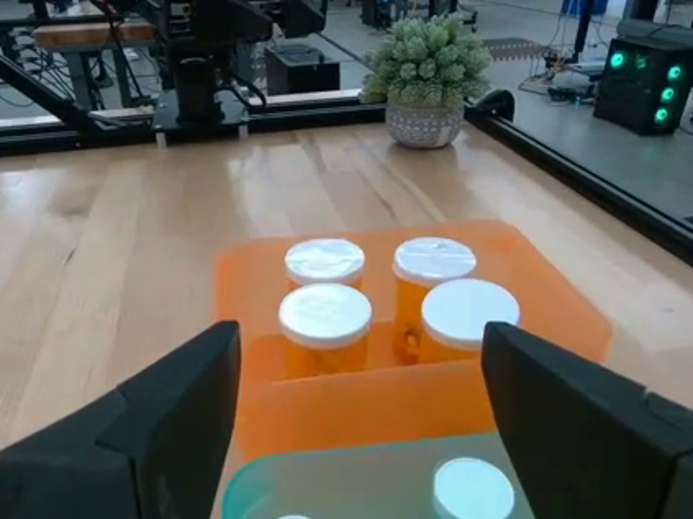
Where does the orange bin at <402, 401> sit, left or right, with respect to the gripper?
The orange bin at <402, 401>? right.
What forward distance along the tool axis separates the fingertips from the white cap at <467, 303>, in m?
0.142 metres ahead.
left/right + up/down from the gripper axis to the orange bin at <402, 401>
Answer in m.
You'd move 0.029 metres to the right and 0.079 metres down.
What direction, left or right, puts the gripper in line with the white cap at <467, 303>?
That's right.
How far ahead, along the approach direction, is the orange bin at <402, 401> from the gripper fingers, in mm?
Close to 97 millimetres.
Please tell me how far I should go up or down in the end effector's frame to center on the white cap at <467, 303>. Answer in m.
In the tool frame, the vertical correction needed to align with the white cap at <467, 303> is 0.054 metres down.
